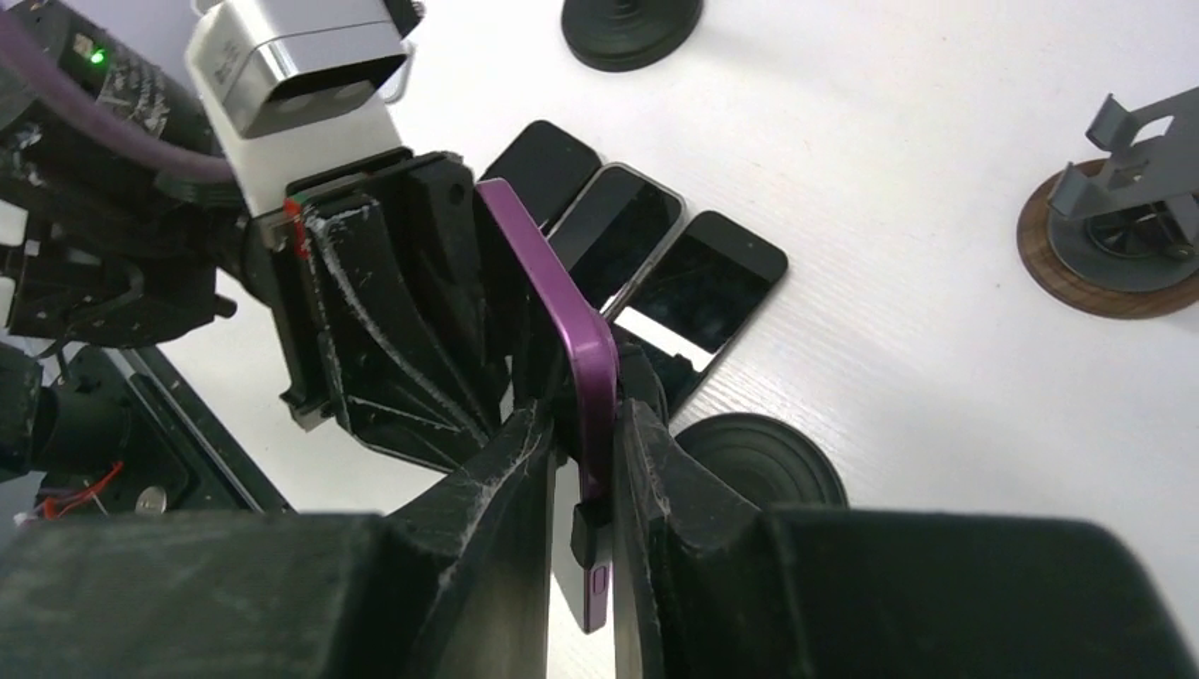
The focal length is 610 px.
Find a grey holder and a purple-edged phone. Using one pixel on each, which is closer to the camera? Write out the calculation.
Grey holder: at (1109, 248), depth ≈ 31.9 cm
Purple-edged phone: at (576, 335), depth ≈ 11.4 cm
Depths: 11.4 < 31.9
Answer: purple-edged phone
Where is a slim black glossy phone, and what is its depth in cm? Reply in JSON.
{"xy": [622, 219], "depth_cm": 41.6}
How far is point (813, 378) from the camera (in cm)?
35.6
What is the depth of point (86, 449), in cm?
46.4
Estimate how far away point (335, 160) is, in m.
0.20
